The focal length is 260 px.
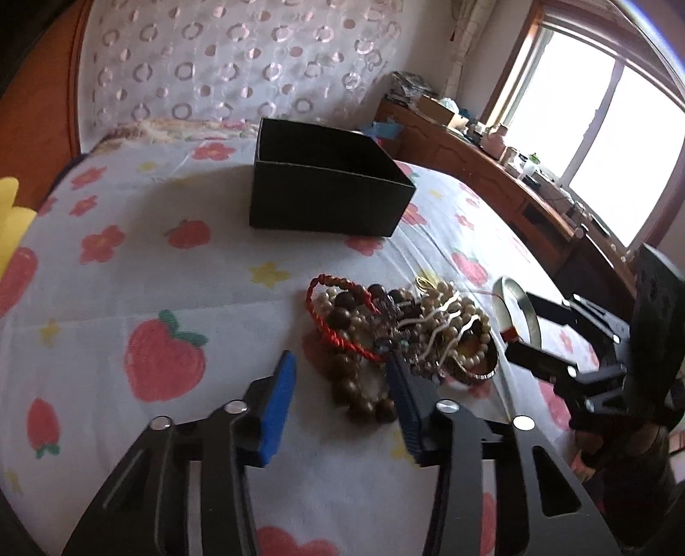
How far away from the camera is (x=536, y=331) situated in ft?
0.576

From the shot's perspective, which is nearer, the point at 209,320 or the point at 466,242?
the point at 209,320

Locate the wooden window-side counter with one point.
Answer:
(511, 191)

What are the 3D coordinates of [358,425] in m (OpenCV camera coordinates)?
(0.008, 0.070, 0.124)

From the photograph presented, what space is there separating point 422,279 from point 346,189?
0.096 meters

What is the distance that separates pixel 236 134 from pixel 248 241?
1.108 metres

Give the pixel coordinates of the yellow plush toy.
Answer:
(10,223)

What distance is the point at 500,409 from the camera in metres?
0.153

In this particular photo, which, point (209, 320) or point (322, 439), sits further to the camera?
point (209, 320)

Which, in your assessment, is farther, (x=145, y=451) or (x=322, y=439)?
(x=322, y=439)

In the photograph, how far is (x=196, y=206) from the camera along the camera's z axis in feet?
0.632

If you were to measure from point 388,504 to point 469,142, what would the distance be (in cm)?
188.7

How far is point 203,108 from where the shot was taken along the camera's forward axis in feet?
4.492

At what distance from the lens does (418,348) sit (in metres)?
0.142

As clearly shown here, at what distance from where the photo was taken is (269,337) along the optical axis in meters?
0.142

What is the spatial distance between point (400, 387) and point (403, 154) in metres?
2.024

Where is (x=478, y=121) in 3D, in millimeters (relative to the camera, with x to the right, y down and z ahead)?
(1040, -1292, 1499)

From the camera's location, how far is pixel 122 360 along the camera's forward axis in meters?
0.101

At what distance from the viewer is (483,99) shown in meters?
1.410
